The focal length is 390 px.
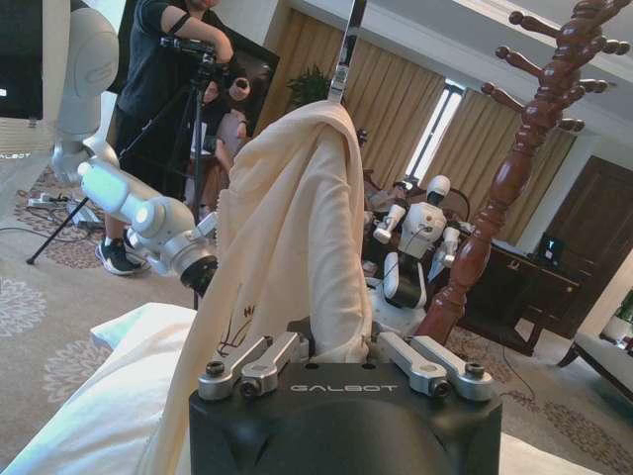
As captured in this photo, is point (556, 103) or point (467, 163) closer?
point (556, 103)

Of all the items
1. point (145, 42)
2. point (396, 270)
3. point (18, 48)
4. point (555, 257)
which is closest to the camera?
point (18, 48)

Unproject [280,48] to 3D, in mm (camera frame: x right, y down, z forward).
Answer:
(-382, -2309, 4650)

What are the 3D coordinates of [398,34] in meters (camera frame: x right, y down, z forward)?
(0.898, -2.152, 4.015)

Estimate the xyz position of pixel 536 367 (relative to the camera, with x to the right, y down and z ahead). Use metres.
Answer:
(1.931, 1.097, 3.304)

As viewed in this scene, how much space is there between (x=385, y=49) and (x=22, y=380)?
4.727 m

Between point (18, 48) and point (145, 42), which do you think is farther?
point (145, 42)

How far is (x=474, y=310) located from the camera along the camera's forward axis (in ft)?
12.168

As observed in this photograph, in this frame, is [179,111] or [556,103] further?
[179,111]

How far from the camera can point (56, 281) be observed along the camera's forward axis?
177.0 centimetres

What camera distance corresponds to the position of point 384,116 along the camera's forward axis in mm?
4819

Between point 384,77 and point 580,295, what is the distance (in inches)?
137.28

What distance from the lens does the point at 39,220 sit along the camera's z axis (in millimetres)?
2213

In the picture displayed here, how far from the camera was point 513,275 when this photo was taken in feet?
11.133

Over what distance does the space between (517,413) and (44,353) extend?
2603mm

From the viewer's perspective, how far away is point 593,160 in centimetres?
422.6

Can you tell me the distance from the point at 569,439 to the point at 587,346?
4.302 feet

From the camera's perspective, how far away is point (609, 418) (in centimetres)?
293.9

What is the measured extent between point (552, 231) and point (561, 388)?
2020 mm

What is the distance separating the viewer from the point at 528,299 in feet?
11.439

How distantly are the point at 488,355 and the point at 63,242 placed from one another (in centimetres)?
311.0

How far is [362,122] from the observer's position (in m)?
4.826

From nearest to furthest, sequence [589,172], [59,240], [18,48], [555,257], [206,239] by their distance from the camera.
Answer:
[18,48] → [206,239] → [59,240] → [555,257] → [589,172]
